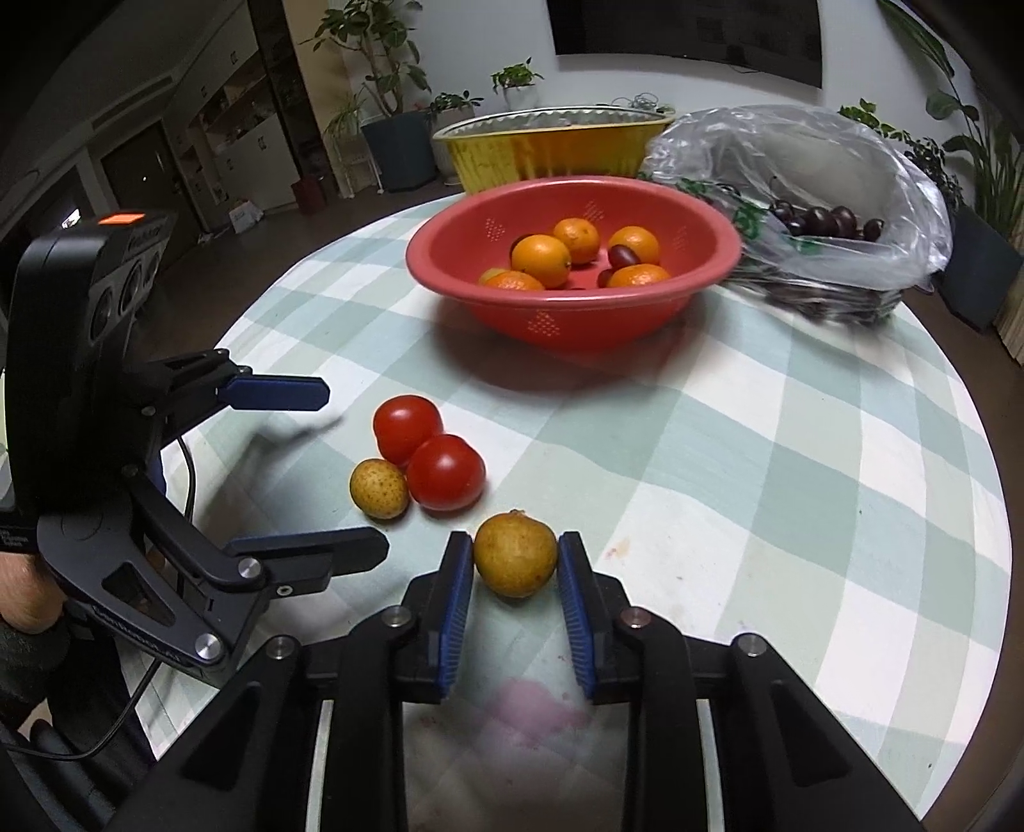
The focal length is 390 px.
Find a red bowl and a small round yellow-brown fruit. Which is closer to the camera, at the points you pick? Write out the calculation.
Red bowl: at (471, 235), depth ≈ 24.8 cm
Small round yellow-brown fruit: at (513, 547), depth ≈ 11.2 cm
Depths: 11.2 < 24.8
Closer to the camera: small round yellow-brown fruit
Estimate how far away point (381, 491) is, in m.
0.151
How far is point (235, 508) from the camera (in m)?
0.180
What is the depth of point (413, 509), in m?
0.166
